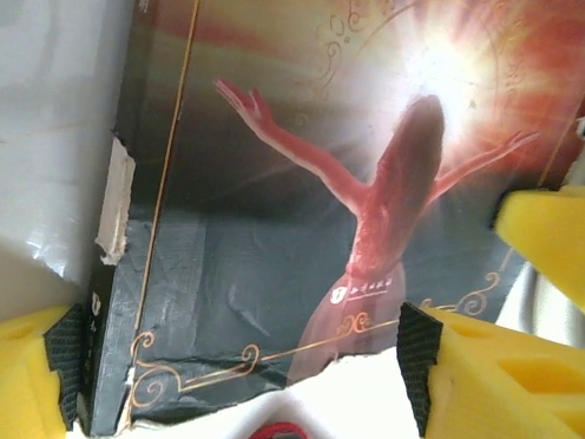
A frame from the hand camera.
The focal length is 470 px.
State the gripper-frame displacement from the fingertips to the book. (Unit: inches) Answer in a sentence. To bring the fingertips to the book, the gripper must move 1.0 in right, 2.0 in up and 0.9 in forward.
